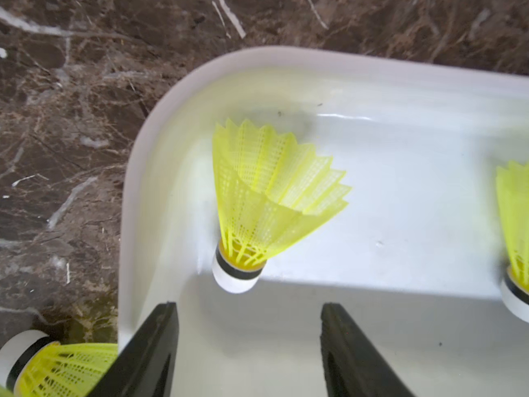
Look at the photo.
In this wrist-cam shot, is the neon yellow-green shuttlecock seen at [60, 376] on the left or the right side of the fingers?
Answer: Left
What's the z-distance of the neon yellow-green shuttlecock seen at [60, 376] from the camera?
Answer: Approximately 5.5 inches
How far above or below the gripper's pointing line is the neon yellow-green shuttlecock seen at [60, 376] in the wrist camera image?
Answer: Down by 2.7 inches
